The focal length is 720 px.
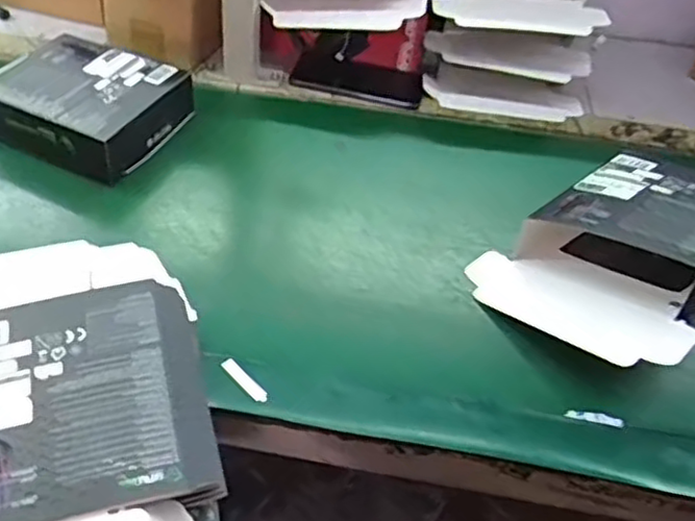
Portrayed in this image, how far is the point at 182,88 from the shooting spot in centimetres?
80.9

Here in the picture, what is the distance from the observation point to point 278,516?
1.310 meters

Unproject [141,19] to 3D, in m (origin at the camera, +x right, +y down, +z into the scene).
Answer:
(-0.260, -0.304, 0.884)

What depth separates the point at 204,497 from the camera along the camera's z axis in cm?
49.5

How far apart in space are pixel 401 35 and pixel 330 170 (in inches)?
8.79

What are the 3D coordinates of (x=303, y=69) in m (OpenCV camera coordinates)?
(-0.059, -0.256, 0.956)

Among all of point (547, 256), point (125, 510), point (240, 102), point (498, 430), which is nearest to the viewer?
point (125, 510)

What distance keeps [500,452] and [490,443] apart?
0.010 meters

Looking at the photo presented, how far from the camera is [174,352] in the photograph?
0.543 metres

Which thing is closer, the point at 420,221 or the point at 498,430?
the point at 498,430

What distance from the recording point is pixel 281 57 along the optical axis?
37.68 inches

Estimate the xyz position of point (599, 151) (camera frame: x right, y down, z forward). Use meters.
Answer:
(0.303, -0.132, 0.893)

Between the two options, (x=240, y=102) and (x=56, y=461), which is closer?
(x=56, y=461)

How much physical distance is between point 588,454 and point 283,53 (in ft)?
2.093

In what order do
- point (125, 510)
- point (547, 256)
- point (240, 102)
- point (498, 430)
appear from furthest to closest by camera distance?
point (240, 102) > point (547, 256) > point (498, 430) > point (125, 510)

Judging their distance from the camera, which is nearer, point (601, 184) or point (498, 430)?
point (498, 430)

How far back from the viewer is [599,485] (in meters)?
0.555

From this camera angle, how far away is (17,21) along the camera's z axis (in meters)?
0.978

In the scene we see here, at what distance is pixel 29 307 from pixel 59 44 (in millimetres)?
420

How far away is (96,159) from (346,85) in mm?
359

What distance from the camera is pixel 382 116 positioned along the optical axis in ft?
2.926

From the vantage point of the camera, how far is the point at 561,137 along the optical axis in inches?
35.47

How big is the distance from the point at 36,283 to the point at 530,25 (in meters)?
0.613
